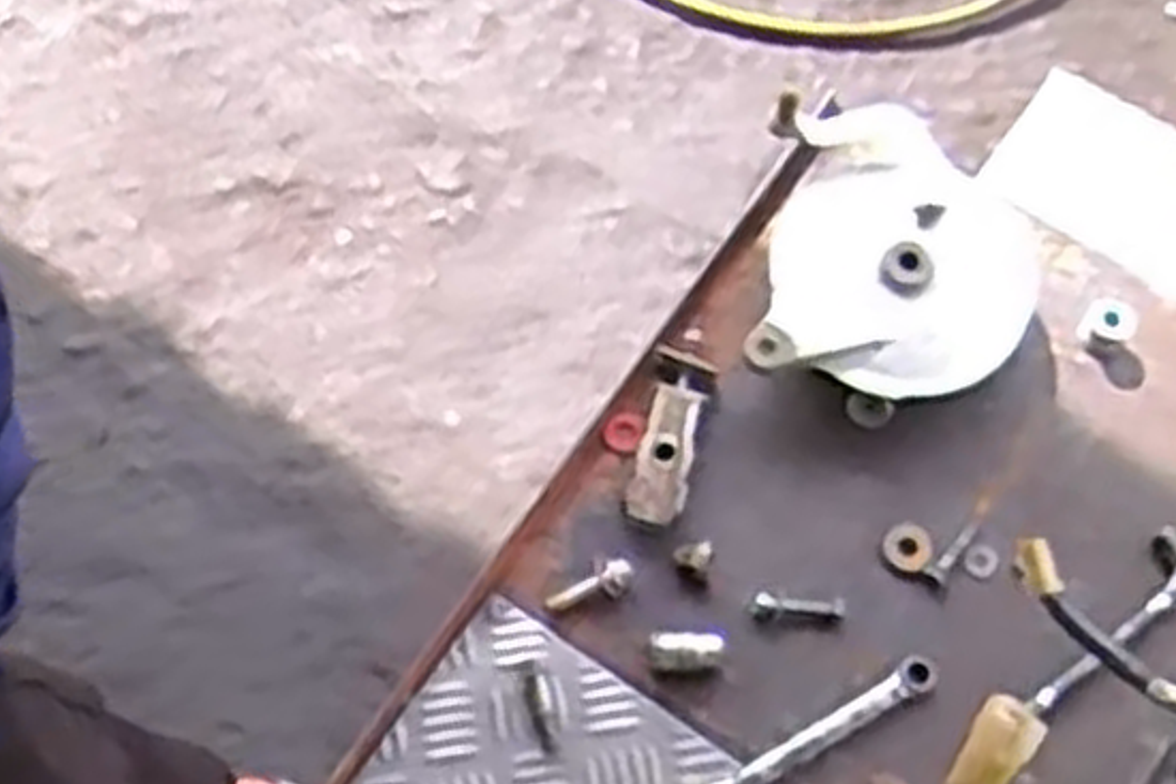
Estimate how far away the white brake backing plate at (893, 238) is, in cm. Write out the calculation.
Opposite edges: (878, 102), (876, 425)
Physical size ~ 19.1 cm
Size in pixels = sqrt((878 - 876)**2 + (425 - 102)**2) = 323 px
Focal length ~ 1580 px
Depth = focal length * physical size / size in pixels = 1580 * 19.1 / 323 = 93.4 cm
